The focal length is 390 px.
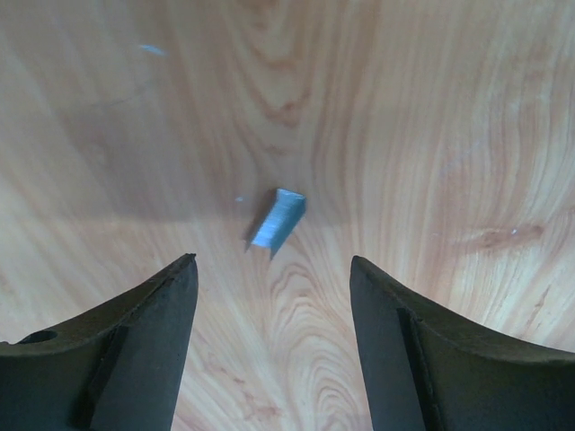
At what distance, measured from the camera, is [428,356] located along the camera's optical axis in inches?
2.97

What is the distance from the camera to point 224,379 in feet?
0.946

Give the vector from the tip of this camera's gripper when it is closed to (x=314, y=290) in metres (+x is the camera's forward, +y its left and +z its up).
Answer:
(0.055, -0.020, -0.020)

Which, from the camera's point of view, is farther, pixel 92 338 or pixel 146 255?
pixel 146 255

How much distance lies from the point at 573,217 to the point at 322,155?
4.42 inches

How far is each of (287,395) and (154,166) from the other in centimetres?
23.8

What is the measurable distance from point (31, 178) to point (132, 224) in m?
0.042

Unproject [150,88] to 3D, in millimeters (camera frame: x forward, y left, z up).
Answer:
(123, 44, 41)

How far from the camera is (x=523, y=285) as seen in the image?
20.1 cm

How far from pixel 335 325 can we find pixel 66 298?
15.3cm

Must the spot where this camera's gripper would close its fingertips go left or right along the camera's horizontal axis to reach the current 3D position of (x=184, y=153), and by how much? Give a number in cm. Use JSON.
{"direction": "left", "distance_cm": 3.2}

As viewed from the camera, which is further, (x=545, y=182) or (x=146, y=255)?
(x=146, y=255)

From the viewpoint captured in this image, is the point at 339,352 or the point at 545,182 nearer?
the point at 545,182

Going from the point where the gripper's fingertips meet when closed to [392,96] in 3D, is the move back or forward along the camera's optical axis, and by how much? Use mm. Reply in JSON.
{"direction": "back", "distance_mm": 23}

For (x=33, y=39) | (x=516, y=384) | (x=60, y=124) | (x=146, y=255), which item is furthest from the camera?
(x=146, y=255)

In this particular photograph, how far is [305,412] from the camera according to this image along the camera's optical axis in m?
0.339

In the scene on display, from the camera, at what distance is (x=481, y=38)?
11.3 centimetres

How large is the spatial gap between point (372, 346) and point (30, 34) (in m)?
0.136

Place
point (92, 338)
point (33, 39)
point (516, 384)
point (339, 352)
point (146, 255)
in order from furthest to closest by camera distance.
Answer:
point (339, 352), point (146, 255), point (33, 39), point (92, 338), point (516, 384)

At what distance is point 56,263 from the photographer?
188 millimetres

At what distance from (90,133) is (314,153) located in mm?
80

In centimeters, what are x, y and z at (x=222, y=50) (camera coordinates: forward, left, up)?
(11.5, 1.9, 4.9)

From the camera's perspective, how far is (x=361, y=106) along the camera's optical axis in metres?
0.128

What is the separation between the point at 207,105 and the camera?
0.128 meters

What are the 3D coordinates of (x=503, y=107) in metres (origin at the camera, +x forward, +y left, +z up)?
(0.128, -0.071, 0.035)

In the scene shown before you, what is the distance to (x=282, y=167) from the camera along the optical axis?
0.480ft

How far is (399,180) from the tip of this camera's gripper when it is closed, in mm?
58
